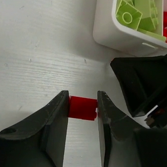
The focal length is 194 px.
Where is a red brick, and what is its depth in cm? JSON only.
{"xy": [82, 107], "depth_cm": 13.9}
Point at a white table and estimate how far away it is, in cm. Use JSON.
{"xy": [3, 31], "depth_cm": 19.7}
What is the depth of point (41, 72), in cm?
20.8
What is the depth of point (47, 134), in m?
0.07
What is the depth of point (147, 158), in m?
0.03
